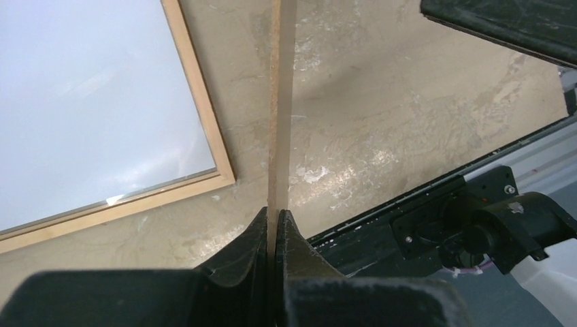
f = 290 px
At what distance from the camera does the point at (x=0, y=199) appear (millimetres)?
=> 355
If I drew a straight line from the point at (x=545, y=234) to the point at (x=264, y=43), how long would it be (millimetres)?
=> 374
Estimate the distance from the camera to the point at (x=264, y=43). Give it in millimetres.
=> 365
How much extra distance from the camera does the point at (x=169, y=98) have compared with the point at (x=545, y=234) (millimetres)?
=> 67
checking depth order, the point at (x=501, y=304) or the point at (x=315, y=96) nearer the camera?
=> point at (x=315, y=96)
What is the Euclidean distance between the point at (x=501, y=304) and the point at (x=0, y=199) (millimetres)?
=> 737
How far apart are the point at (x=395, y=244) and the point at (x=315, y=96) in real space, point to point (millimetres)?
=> 248
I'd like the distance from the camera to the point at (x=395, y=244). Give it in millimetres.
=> 435
